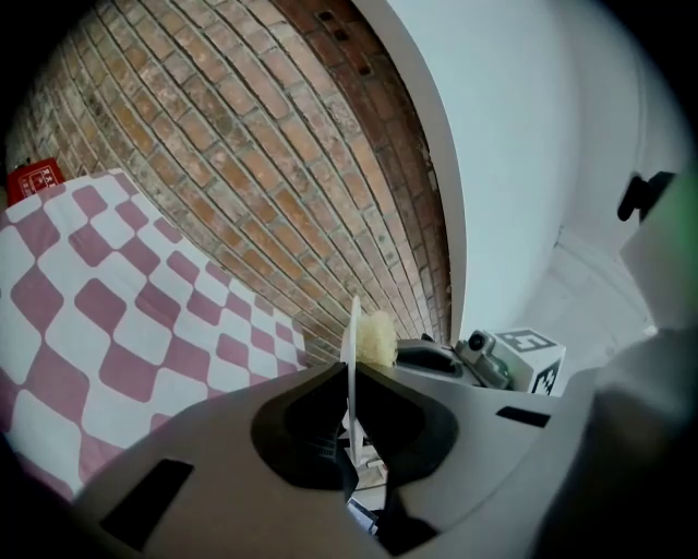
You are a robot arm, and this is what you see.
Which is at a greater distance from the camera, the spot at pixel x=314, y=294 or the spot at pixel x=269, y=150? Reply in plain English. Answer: The spot at pixel x=314, y=294 is the more distant one.
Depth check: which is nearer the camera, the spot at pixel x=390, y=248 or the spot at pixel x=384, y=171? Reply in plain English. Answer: It's the spot at pixel x=384, y=171.
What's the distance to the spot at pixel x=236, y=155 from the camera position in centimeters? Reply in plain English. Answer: The depth is 28.4 cm.
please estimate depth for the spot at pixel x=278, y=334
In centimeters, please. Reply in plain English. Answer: Estimated at 49.7 cm.
